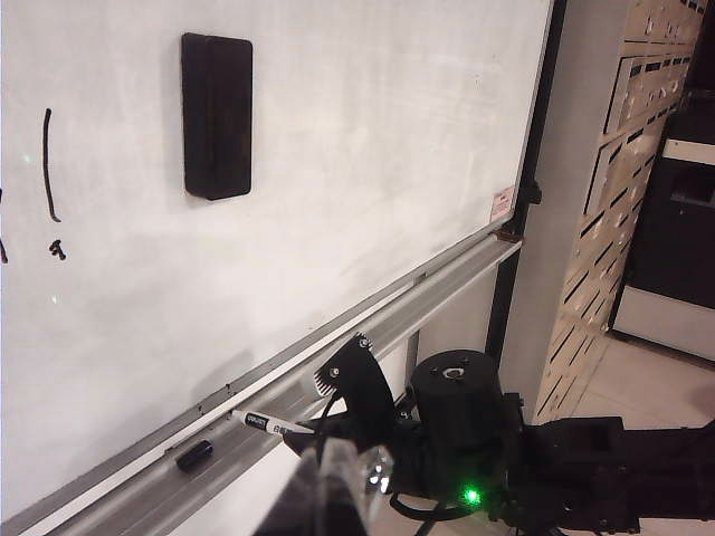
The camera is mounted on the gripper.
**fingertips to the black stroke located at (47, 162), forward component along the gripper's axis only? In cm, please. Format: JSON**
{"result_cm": 25.3}

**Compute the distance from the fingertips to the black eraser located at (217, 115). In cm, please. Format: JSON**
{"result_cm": 35.7}

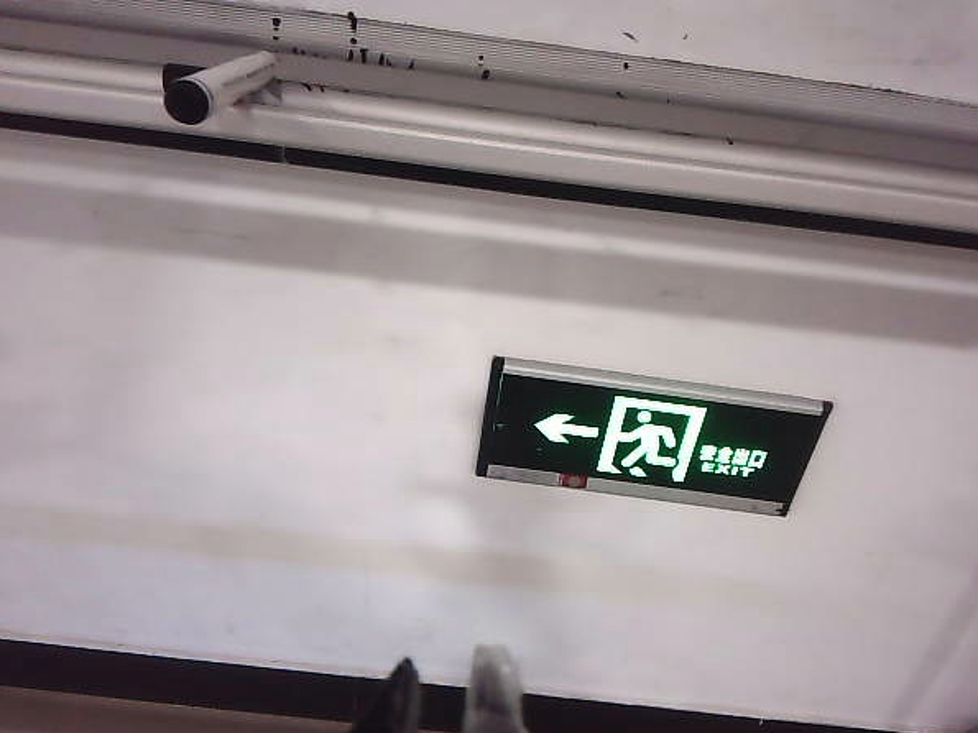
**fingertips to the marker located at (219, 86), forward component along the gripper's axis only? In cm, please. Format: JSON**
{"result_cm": 26.1}

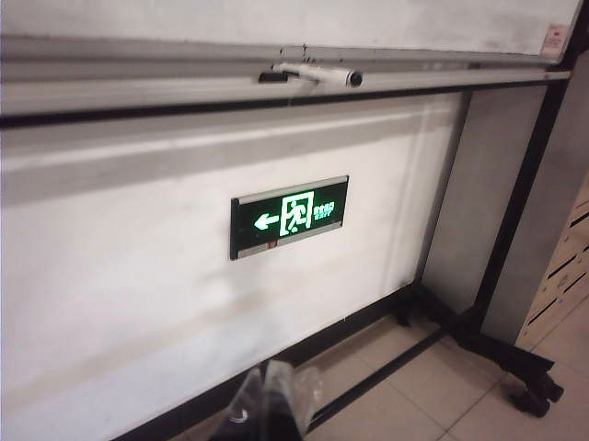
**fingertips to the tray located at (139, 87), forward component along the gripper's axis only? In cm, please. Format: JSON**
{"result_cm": 28.9}

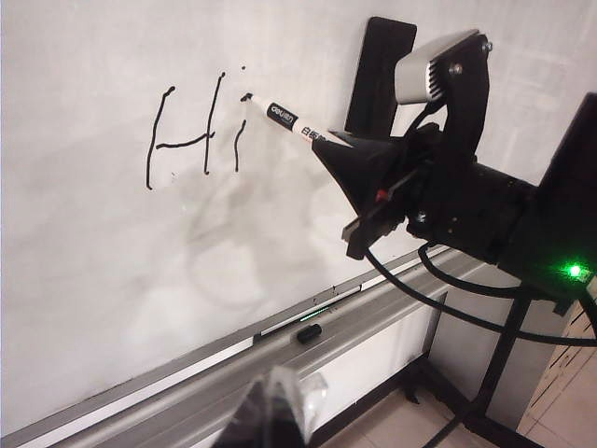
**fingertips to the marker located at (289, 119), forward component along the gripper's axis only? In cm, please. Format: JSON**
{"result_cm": 27.2}

